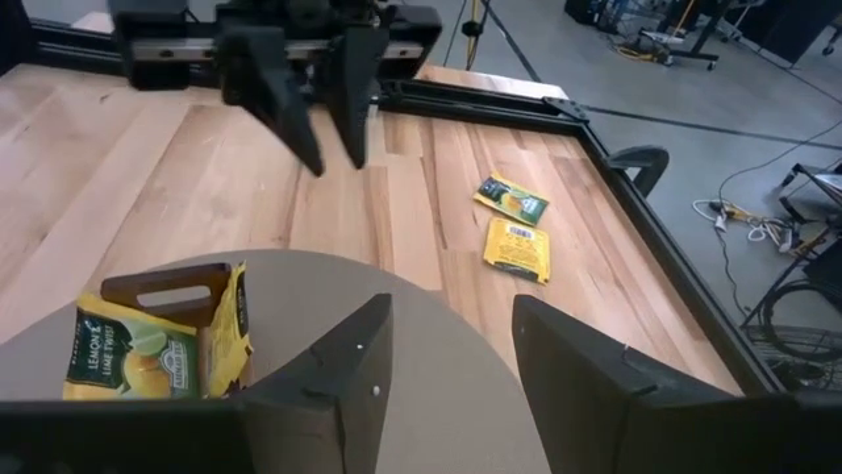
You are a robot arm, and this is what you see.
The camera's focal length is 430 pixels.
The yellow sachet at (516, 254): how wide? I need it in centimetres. about 6.5 centimetres
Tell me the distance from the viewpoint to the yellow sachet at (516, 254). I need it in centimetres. about 42.0 centimetres
